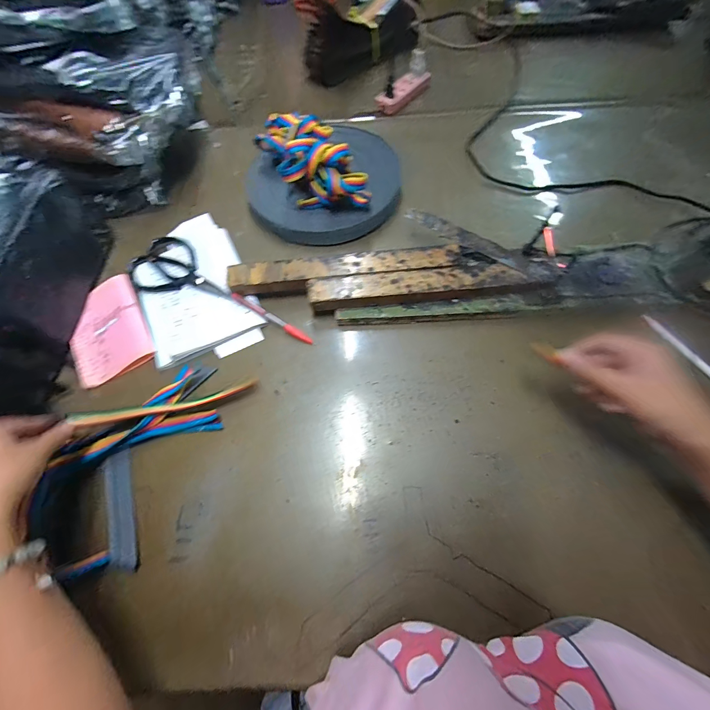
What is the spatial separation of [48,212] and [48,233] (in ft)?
0.092

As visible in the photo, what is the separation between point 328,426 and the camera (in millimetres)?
401

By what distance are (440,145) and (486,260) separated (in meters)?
0.304

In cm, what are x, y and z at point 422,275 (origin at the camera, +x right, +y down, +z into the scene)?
(9.3, -10.9, 44.0)

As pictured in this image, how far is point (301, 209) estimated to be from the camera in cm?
51.3

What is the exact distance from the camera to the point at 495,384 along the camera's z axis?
0.414 metres

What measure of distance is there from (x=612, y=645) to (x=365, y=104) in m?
0.889

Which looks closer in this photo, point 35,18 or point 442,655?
point 442,655

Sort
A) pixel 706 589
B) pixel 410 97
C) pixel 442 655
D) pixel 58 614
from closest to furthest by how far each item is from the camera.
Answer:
pixel 442 655
pixel 58 614
pixel 706 589
pixel 410 97

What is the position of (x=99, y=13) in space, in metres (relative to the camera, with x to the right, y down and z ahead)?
(-0.346, -0.464, 0.435)

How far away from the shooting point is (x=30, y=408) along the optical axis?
38.5cm

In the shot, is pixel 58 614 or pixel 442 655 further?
pixel 58 614

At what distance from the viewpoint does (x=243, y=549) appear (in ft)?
1.153

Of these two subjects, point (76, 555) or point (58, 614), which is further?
point (76, 555)

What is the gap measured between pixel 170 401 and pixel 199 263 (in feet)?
0.719

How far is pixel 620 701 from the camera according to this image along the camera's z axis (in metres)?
0.186

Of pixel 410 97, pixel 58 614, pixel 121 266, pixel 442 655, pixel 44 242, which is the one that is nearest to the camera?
pixel 442 655

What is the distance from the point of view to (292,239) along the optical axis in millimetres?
523

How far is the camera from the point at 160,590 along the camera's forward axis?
327 mm

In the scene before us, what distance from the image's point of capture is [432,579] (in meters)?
0.330

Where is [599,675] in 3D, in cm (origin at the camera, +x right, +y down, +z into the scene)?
(15.3, 20.1, 20.1)

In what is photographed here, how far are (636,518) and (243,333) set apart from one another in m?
0.517

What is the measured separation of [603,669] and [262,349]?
42.5 centimetres
